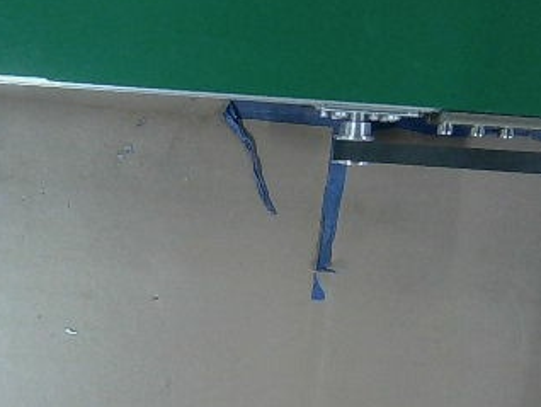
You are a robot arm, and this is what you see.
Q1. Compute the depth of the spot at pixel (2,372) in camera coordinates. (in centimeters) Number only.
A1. 44.3

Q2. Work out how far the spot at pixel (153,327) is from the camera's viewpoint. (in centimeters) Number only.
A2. 44.6

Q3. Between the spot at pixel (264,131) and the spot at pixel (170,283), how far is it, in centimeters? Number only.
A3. 9.9

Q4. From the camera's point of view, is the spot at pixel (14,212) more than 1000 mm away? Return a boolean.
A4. False

